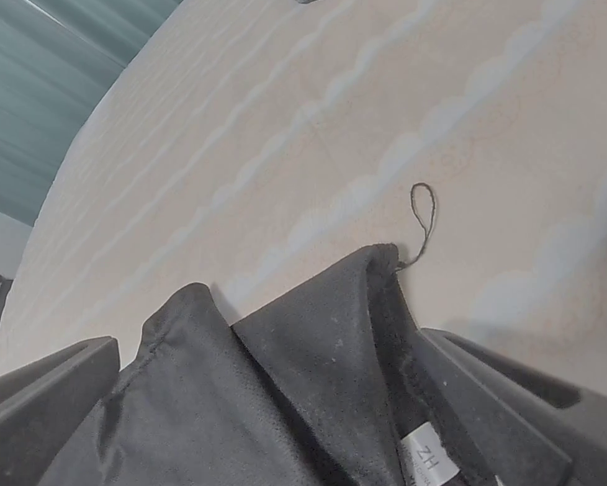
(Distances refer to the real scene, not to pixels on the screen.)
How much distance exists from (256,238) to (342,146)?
72 mm

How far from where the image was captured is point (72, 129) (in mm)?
1474

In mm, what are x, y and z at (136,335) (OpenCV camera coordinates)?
(-129, 77, 233)

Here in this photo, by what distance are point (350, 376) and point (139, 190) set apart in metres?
0.324

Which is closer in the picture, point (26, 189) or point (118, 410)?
point (118, 410)

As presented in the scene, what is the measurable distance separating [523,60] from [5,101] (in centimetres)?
213.9

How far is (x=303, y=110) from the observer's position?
0.202m

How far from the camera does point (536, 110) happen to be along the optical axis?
0.111 m

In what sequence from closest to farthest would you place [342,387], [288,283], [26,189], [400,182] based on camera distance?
[342,387] → [400,182] → [288,283] → [26,189]

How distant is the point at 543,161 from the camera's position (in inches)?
4.16

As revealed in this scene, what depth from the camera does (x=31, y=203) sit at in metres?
1.811

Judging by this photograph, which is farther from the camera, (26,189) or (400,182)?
(26,189)

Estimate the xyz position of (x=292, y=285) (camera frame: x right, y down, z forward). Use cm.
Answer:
(-0.5, 2.1, 16.1)

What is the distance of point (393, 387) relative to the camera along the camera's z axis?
11.0 cm

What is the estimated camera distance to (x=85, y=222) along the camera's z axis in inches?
17.74

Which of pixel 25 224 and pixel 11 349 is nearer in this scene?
pixel 11 349

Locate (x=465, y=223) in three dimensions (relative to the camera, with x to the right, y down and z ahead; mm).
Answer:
(63, -6, 120)

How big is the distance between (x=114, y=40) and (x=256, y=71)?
145.6 cm

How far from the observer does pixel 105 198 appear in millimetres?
427

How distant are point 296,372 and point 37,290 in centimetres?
67.1

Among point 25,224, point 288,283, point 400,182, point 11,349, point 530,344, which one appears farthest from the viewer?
point 25,224

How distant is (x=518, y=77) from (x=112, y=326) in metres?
0.340

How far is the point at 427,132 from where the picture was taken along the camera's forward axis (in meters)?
0.141
